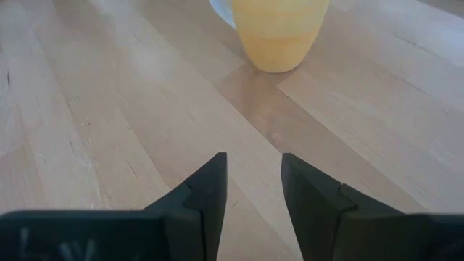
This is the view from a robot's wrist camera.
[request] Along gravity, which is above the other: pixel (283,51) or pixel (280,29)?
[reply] Pixel (280,29).
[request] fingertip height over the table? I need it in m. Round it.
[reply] 0.08 meters.
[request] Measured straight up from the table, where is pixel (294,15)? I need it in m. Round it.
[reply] 0.07 meters.
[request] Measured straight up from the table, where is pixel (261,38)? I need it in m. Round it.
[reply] 0.05 meters.
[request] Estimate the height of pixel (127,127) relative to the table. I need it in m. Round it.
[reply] 0.00 meters.
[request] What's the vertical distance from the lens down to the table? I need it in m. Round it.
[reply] 0.19 meters.
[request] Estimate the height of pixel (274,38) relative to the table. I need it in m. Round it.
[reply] 0.05 meters.
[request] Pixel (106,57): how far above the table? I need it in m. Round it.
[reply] 0.00 meters.
